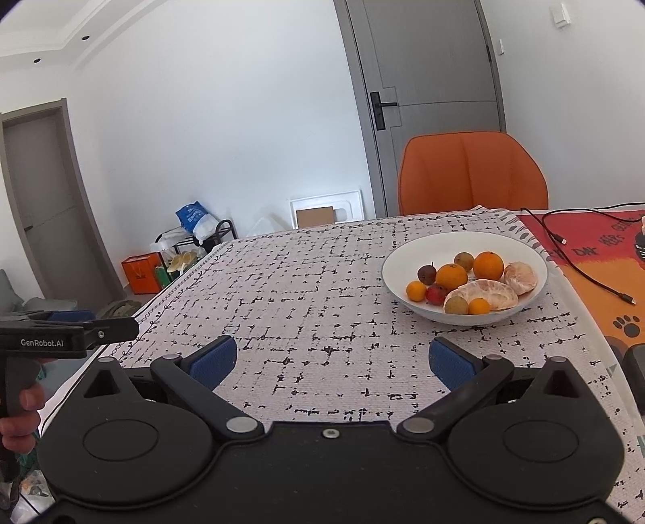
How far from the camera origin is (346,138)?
167.9 cm

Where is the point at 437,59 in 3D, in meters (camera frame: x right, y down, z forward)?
(0.609, -1.185, 1.356)

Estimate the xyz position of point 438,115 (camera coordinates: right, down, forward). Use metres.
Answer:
(0.620, -0.868, 1.511)

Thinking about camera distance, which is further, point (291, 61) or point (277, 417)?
point (291, 61)

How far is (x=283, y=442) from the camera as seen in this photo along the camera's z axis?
0.170 ft

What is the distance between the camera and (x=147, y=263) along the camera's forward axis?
2.164 metres

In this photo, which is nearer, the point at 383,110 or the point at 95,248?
the point at 383,110

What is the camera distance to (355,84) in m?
1.514

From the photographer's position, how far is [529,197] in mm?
721

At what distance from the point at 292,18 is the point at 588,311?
1.987 metres

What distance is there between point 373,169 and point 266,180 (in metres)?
0.692

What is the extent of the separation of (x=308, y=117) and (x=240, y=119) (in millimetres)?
450

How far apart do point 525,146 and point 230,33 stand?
189.5 centimetres

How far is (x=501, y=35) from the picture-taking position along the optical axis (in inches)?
41.58

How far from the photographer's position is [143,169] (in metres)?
1.968

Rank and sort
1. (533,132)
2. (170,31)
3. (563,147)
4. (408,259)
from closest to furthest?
1. (408,259)
2. (563,147)
3. (533,132)
4. (170,31)

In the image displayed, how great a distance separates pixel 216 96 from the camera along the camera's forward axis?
5.445 ft

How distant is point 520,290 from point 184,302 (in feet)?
1.595

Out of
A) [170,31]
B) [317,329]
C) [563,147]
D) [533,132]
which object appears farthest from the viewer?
[170,31]

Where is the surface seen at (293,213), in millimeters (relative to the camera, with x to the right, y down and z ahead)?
(-247, -342, 1936)

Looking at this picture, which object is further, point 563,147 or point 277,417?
point 563,147

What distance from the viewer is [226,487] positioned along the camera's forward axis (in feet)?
0.125

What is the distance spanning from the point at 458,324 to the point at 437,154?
0.679 m
